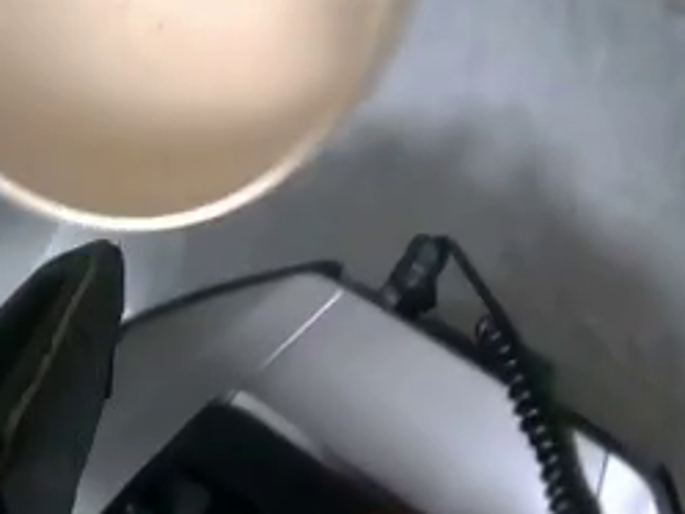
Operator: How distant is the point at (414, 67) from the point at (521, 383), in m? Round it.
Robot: about 0.38 m
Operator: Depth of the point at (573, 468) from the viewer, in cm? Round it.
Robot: about 48 cm
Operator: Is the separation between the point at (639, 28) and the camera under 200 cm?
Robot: yes
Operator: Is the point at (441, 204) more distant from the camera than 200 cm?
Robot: no
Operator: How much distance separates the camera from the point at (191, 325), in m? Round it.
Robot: about 0.58 m
